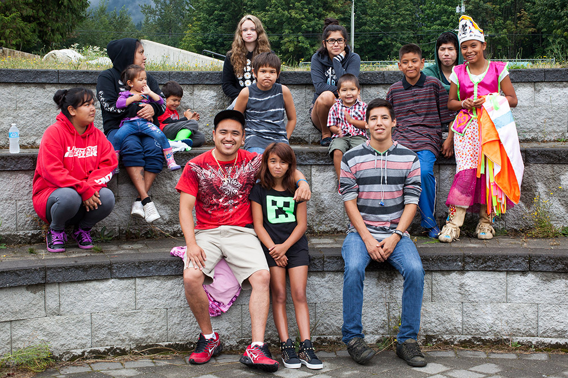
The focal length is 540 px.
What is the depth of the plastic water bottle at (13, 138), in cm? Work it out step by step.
Edges: (13, 123), (14, 153)
Actual span ≈ 29.0 cm
Apparent span = √((14 - 13)² + (153 - 123)²) = 30 px
Depth = focal length · actual span / apparent span = 540 · 29.0 / 30 = 522.0 cm
